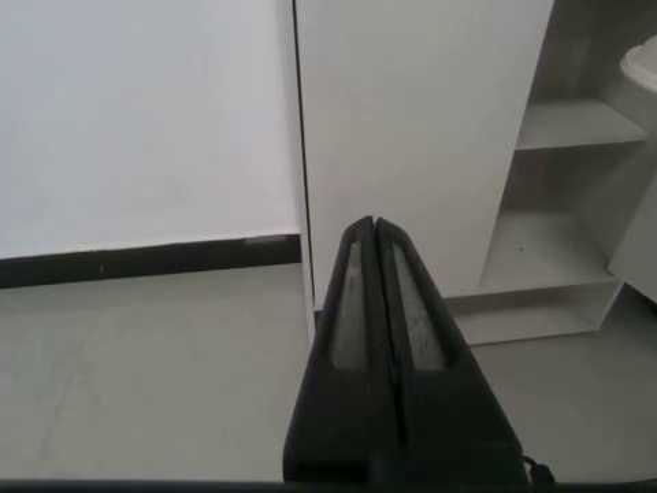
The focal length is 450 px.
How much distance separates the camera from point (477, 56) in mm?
382

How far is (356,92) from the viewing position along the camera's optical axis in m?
0.387

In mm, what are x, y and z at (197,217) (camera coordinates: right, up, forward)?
(-209, 47, 713)

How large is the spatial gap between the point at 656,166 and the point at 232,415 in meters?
0.611

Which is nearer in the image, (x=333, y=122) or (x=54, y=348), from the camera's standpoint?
(x=333, y=122)

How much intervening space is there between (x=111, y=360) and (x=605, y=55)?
81.0 centimetres

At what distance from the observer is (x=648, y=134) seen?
520 mm

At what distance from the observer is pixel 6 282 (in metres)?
0.730

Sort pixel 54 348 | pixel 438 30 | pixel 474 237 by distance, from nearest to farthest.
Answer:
1. pixel 438 30
2. pixel 474 237
3. pixel 54 348

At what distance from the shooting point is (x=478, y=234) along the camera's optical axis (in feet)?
1.674

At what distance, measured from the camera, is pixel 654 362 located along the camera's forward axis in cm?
64.3

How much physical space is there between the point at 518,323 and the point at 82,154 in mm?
690

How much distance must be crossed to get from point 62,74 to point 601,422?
0.836 metres

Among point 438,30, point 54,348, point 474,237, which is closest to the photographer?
point 438,30

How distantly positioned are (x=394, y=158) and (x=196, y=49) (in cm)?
31.4

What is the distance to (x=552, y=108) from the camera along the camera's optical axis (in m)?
0.574

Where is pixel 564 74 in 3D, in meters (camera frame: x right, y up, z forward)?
(0.346, 0.252, 0.642)

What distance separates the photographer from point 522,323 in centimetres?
68.3

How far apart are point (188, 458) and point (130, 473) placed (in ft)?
0.222

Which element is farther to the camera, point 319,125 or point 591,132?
point 591,132

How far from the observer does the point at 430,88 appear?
0.393m

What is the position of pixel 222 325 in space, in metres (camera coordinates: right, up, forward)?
(-0.165, -0.122, 0.690)
